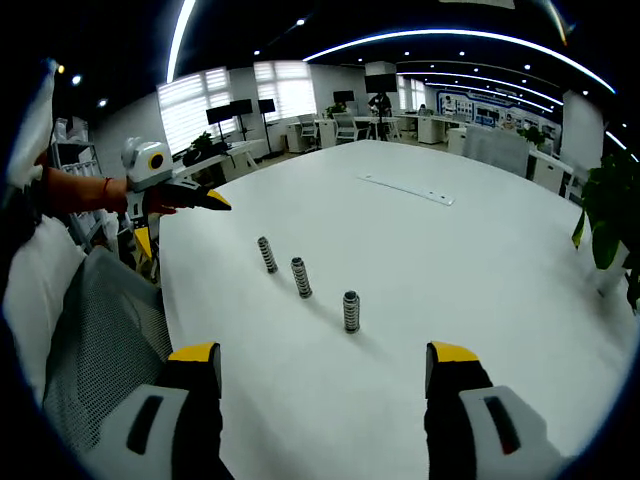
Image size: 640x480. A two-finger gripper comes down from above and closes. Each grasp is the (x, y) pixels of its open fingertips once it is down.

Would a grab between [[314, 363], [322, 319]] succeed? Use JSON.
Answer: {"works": false, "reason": "misses"}

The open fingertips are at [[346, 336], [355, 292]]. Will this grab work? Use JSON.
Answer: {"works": true}

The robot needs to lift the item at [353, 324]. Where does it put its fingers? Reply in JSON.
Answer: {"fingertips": [[337, 299], [364, 330]]}

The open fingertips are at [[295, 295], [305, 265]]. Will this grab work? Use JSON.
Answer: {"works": true}

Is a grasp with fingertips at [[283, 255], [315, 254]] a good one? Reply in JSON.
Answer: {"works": false, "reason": "misses"}

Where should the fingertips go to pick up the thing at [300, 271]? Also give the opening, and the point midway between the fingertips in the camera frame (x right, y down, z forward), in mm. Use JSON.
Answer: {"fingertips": [[289, 280], [315, 278]], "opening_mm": 33, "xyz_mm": [-27, 39, 259]}

